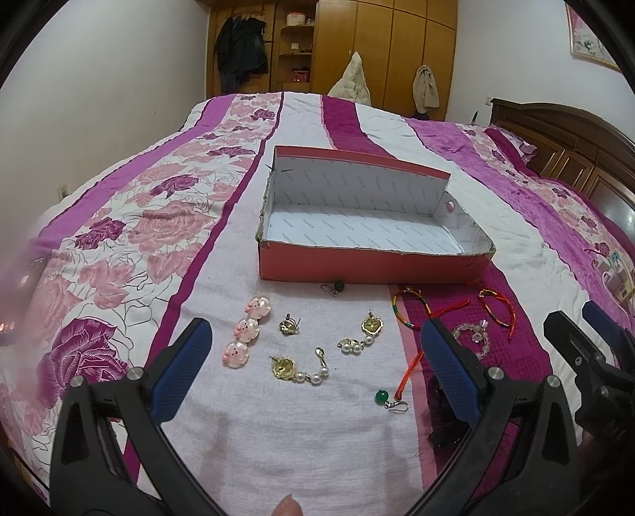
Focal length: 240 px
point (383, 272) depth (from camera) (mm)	229
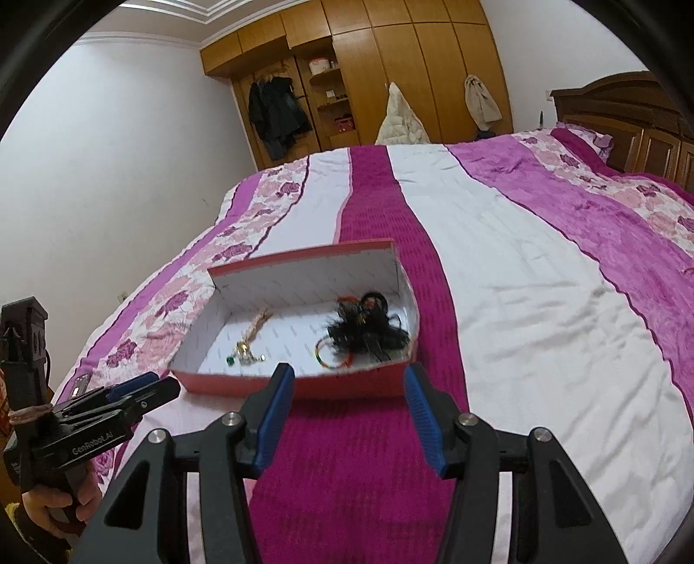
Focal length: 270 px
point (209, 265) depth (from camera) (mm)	601
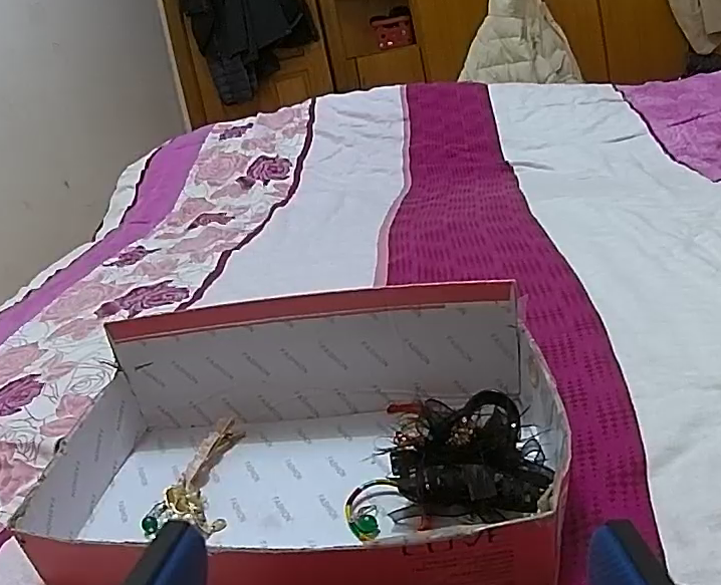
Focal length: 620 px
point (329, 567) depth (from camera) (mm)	231
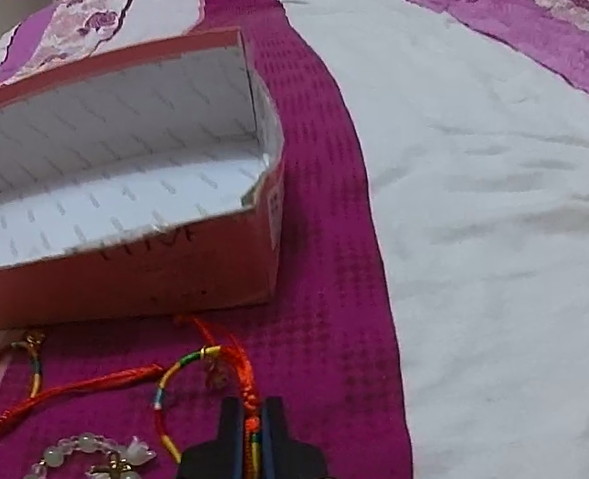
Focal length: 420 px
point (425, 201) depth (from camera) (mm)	216
